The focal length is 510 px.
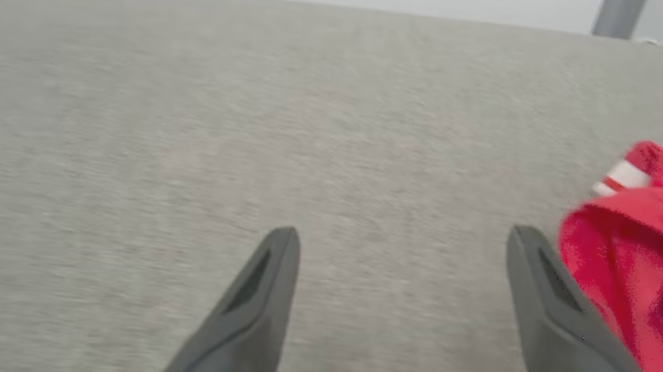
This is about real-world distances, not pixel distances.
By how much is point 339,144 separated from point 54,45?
179 millimetres

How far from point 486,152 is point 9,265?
0.195m

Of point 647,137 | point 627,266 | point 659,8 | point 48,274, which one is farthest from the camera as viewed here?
point 659,8

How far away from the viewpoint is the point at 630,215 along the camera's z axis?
0.144 meters

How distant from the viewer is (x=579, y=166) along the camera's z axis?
23.1cm

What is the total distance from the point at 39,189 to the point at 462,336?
0.173 meters

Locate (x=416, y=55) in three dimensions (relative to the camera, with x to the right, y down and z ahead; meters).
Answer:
(0.052, -0.079, 0.300)

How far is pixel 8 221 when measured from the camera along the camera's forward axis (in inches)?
8.10

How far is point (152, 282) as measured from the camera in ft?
0.611

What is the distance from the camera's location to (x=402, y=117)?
253 mm

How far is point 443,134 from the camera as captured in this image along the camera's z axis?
0.800 feet

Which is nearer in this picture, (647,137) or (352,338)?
(352,338)

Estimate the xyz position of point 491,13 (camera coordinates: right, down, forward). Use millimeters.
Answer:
(171, -185, 521)

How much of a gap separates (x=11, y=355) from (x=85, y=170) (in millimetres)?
80

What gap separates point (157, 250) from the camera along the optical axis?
7.70 inches

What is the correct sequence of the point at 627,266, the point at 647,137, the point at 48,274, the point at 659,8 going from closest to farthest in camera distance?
the point at 627,266, the point at 48,274, the point at 647,137, the point at 659,8

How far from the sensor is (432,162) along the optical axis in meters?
0.228

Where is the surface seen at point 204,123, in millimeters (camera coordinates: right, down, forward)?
(-58, -29, 246)

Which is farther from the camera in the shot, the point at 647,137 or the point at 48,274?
the point at 647,137

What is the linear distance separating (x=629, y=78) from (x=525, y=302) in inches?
10.60

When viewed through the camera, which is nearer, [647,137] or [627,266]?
[627,266]

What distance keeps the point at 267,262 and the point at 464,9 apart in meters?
0.494

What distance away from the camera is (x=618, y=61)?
30.8 cm
